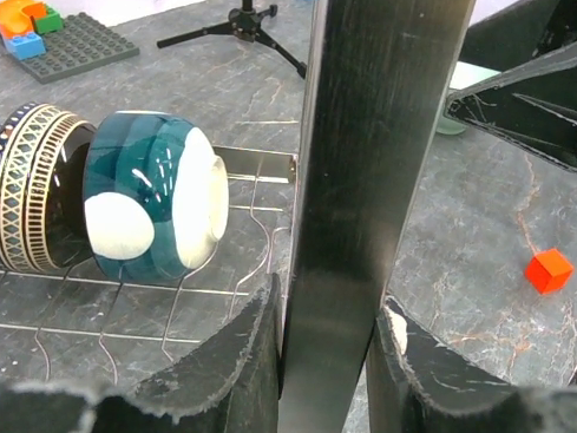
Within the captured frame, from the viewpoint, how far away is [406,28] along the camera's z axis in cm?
7.0

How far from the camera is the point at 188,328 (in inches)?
14.95

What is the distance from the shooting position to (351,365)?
11.7cm

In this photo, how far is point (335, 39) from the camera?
72mm

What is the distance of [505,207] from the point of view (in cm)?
49.7

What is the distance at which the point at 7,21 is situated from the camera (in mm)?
620

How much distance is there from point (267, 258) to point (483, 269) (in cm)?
18.9

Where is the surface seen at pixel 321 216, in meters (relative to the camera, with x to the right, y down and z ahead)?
(0.006, 0.000, 0.091)

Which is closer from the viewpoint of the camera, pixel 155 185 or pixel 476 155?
pixel 155 185

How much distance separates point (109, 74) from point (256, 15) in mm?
204

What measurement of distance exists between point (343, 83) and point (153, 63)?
25.00 inches

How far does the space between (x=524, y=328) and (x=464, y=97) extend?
0.720 feet

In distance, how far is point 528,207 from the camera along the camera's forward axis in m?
0.499

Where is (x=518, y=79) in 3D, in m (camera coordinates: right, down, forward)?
(0.117, -0.070, 0.250)

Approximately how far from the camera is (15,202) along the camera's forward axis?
30.4 cm

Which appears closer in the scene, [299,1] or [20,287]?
[20,287]

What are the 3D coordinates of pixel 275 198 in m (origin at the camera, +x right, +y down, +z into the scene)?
(-0.011, -0.017, 0.488)

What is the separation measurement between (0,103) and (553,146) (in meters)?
0.556

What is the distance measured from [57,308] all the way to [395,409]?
0.366 meters

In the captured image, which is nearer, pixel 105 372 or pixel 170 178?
pixel 170 178

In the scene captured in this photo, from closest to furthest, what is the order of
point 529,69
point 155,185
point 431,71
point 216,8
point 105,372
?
point 431,71 < point 529,69 < point 155,185 < point 105,372 < point 216,8

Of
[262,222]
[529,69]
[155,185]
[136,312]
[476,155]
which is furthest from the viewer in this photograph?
[476,155]

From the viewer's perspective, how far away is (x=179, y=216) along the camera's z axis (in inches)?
11.70
